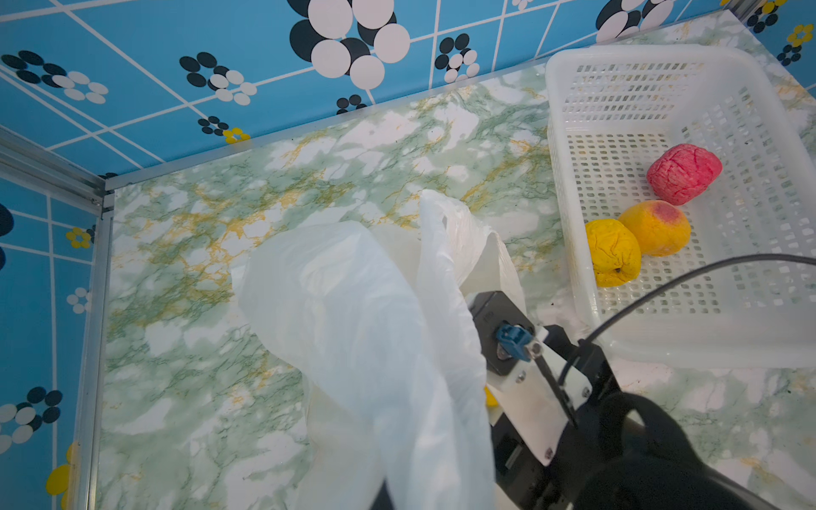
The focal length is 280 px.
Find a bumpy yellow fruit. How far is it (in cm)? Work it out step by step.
Location: (613, 243)
Edges: (609, 219), (621, 284)
Span in the image = sqrt((621 - 609)^2 + (284 - 219)^2) = 66 px
True span: about 7.3 cm
Depth = focal length * true span / span in the image = 280 * 7.3 / 66 = 31.0 cm
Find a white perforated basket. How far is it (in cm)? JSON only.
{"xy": [636, 100], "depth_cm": 41.0}
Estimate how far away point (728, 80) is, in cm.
36.9
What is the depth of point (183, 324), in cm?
36.8
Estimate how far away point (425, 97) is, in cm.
48.0
